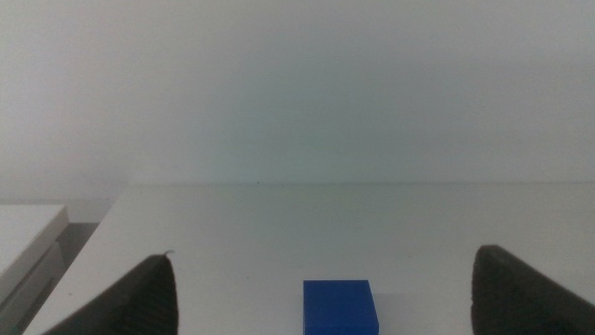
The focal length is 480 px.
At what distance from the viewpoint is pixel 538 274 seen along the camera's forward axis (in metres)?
0.099

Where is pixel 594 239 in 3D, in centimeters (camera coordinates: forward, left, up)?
(51.3, -31.7, -7.8)

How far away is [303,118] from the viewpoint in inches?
24.21

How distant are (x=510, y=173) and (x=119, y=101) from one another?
0.512 m

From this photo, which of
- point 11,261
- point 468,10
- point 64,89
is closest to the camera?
point 11,261

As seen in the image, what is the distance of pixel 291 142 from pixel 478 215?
9.66 inches

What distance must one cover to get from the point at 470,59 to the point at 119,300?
0.567m

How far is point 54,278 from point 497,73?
0.571 meters

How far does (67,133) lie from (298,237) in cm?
33.2

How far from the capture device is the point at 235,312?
0.416 metres

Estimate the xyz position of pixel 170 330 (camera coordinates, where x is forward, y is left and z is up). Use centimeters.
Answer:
(11.4, 2.9, -3.8)

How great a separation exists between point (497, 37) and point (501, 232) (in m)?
0.230

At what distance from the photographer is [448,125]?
615mm

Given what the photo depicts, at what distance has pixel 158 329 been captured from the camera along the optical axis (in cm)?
10.6

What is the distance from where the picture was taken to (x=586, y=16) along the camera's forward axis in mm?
558

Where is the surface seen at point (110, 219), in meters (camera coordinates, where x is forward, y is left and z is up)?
(0.571, 0.216, -0.060)

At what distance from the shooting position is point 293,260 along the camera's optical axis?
19.15 inches

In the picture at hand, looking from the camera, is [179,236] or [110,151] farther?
[110,151]

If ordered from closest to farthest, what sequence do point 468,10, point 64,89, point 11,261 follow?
1. point 11,261
2. point 468,10
3. point 64,89

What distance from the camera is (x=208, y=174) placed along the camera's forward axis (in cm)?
64.9

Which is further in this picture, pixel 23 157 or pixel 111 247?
pixel 23 157

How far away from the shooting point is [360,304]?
1.125ft

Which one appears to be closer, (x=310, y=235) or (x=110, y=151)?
(x=310, y=235)
